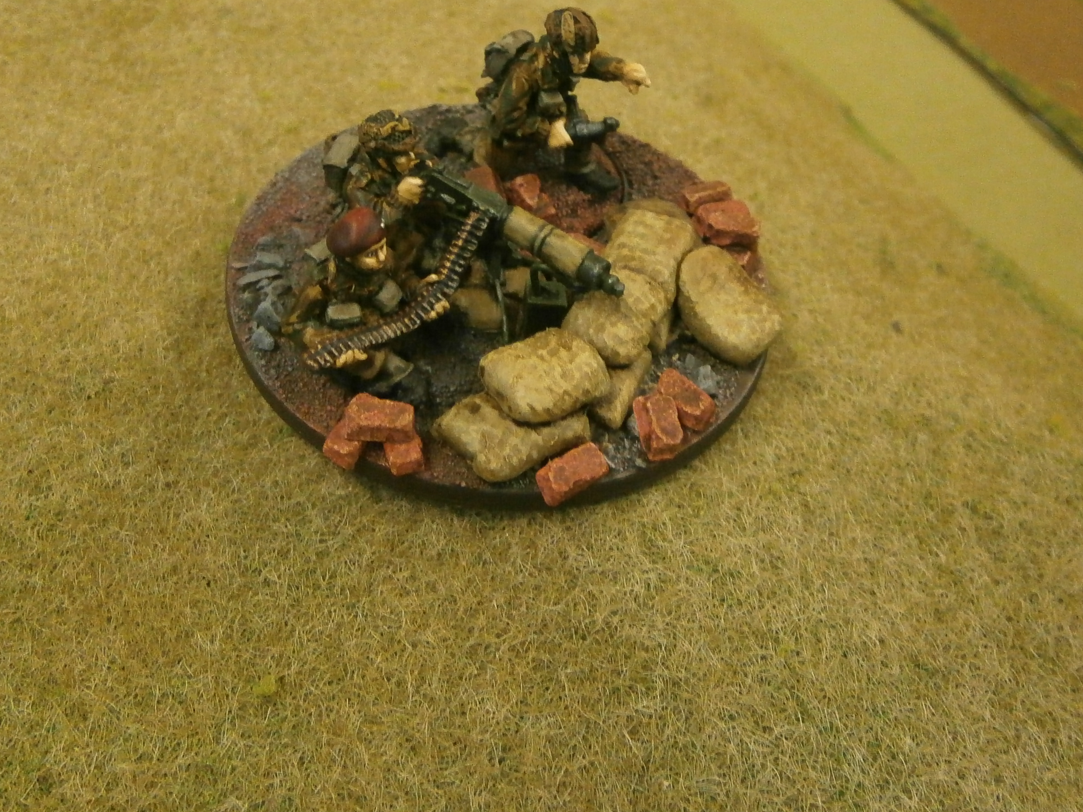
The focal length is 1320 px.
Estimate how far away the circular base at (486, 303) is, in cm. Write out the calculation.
Endpoints: (224, 306), (778, 306)
Actual size ≈ 6.2 cm
Size in the image = 778 - 224 = 554 px
Distance = focal length * actual size / size in the image = 1320 * 6.2 / 554 = 14.8 cm
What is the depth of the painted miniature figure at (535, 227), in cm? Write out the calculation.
Endpoints: (298, 429), (724, 181)
Actual size ≈ 5.2 cm
Size in the image = sqrt((724 - 298)^2 + (429 - 181)^2) = 493 px
Distance = focal length * actual size / size in the image = 1320 * 5.2 / 493 = 13.9 cm
